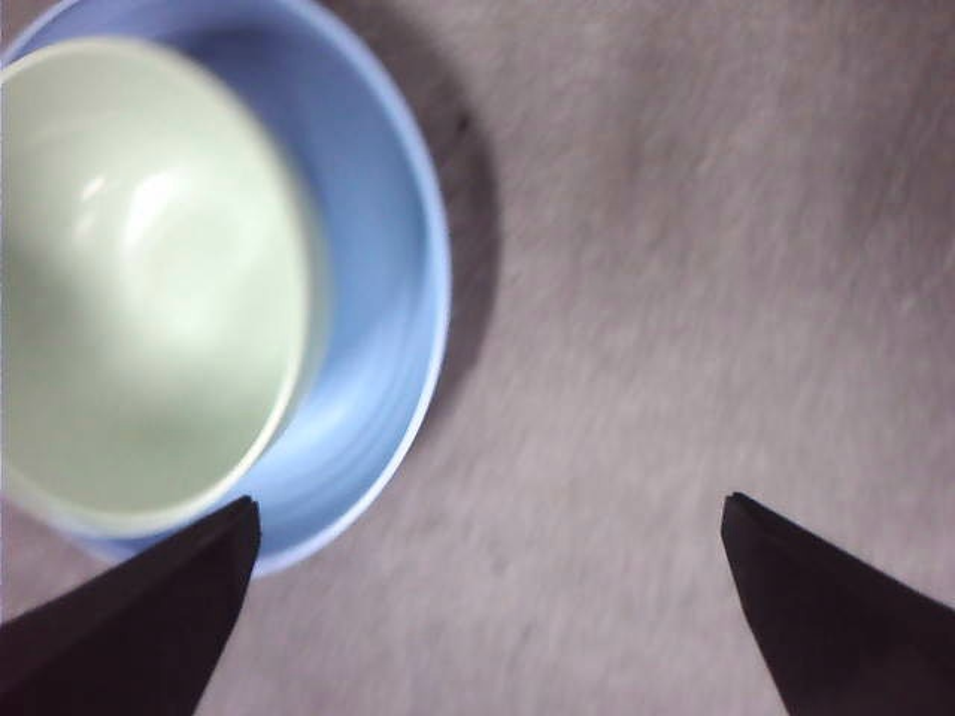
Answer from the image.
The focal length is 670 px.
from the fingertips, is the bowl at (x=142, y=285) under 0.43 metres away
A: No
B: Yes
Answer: B
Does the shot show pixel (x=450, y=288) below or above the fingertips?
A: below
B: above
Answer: B
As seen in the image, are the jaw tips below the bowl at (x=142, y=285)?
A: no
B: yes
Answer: B
